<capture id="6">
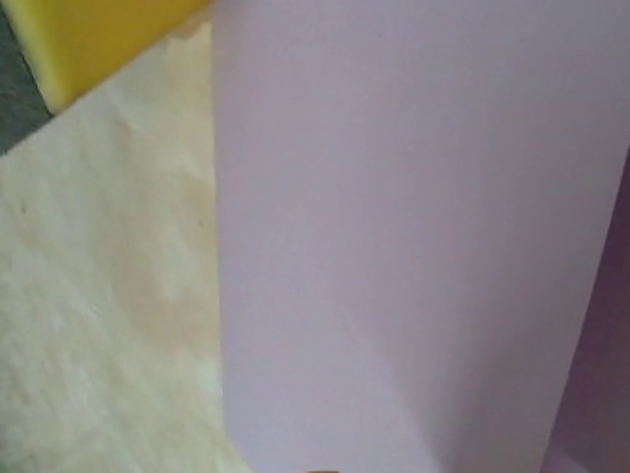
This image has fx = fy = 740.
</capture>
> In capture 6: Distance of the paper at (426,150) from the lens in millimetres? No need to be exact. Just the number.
108
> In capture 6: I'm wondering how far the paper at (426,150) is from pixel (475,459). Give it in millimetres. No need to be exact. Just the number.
49
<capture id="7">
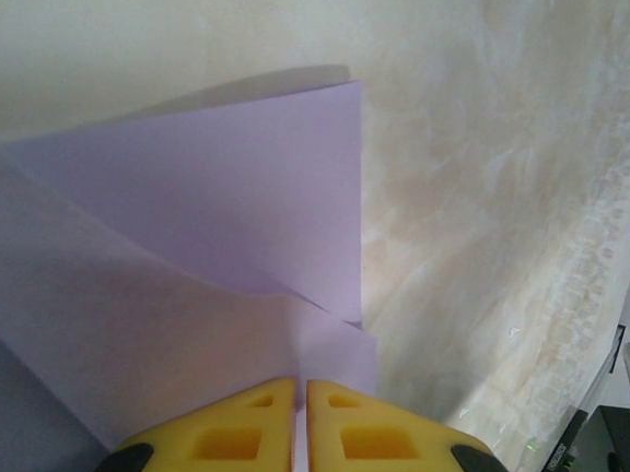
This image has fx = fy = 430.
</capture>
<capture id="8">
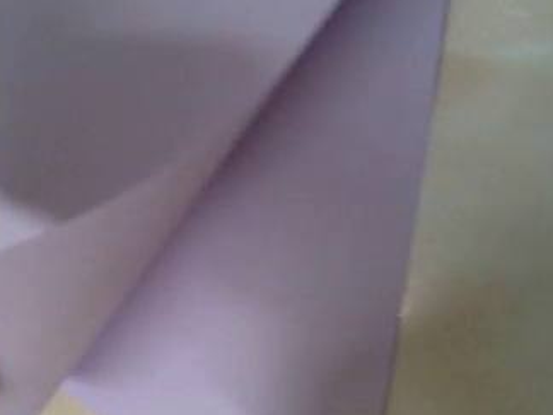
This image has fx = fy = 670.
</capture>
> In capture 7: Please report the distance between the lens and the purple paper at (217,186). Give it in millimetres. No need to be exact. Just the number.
69
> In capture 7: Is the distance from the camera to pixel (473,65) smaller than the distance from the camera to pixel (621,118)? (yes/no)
yes
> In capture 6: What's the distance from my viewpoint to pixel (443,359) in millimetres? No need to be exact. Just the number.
115
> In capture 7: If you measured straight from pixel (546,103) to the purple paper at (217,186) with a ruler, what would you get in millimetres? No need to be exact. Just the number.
155
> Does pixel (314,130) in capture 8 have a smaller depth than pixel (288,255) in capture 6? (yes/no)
yes
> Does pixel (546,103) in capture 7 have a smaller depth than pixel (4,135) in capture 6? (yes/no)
no
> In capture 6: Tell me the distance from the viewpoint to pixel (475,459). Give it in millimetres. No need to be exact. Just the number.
113
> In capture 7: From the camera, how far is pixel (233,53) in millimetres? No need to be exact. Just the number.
66
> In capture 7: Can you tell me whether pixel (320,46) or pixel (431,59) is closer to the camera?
pixel (320,46)
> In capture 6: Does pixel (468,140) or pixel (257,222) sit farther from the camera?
pixel (257,222)
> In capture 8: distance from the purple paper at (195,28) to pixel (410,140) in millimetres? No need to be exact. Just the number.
37
